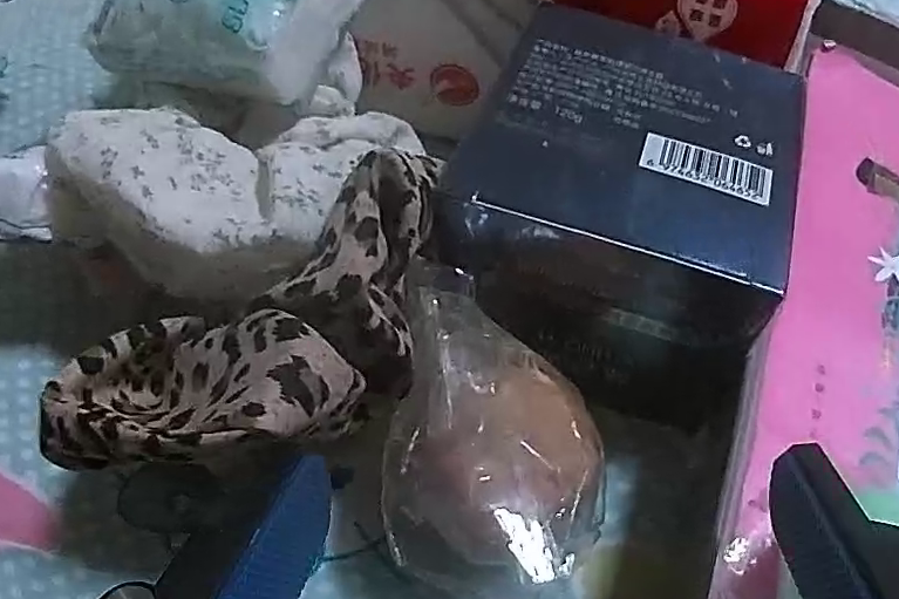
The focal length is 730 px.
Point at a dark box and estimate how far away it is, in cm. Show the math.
Pixel: (618, 203)
Edges: (453, 156), (787, 269)
Size in pixels = √((787 − 453)² + (269 − 156)²) = 353 px
Physical size ≈ 7.1 cm
Depth = focal length × physical size / size in pixels = 730 × 7.1 / 353 = 14.7 cm
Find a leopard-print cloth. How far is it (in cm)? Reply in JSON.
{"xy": [175, 388], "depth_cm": 11.7}
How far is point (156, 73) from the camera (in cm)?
16.3
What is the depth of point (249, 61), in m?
0.150
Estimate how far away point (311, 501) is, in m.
0.106
